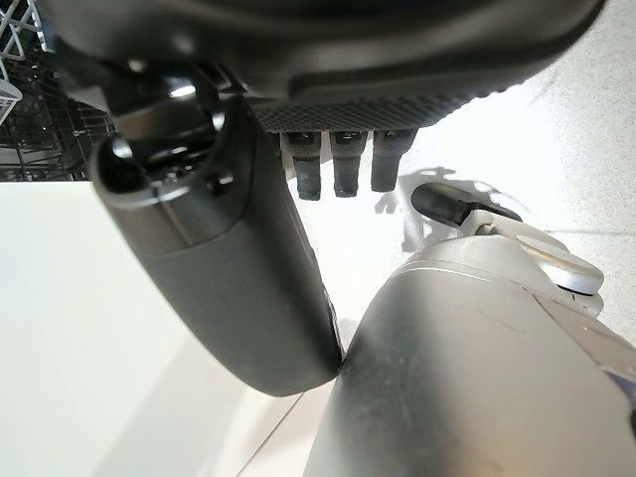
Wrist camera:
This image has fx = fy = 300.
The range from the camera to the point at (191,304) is 2.4 in.
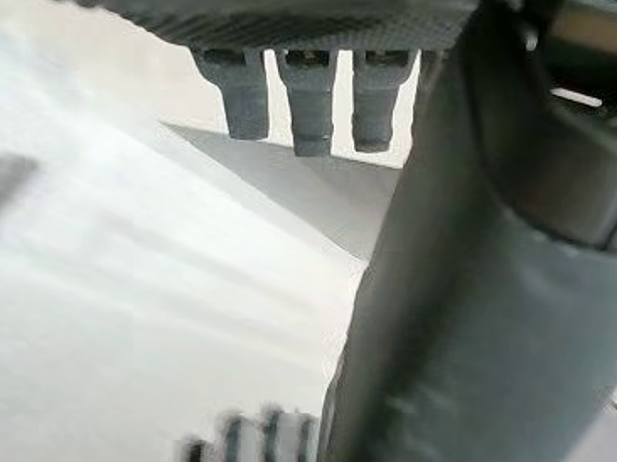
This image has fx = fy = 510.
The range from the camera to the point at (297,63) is 4.7 in.
